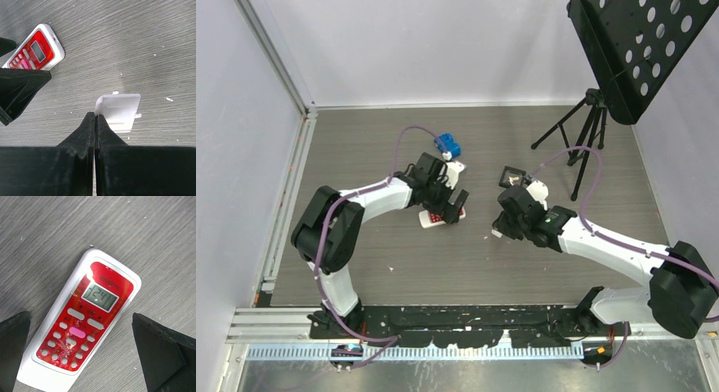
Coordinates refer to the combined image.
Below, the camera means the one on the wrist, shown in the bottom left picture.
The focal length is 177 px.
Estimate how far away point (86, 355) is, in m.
0.155
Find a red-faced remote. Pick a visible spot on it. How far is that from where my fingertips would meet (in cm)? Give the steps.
Where the fingertips would meet: at (79, 316), depth ≈ 14.9 cm
Red-faced remote: at (90, 314), depth ≈ 14.3 cm
Ahead = object depth - fingertip depth = 14.3 - 14.9 = -0.6 cm
Right of the fingertips ≈ 0.9 cm
Down from the fingertips ≈ -0.2 cm
Distance = √(ahead² + right² + down²) = √((-0.6)² + 0.9² + (-0.2)²) = 1.1 cm
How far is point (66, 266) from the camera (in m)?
0.146
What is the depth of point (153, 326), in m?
0.108
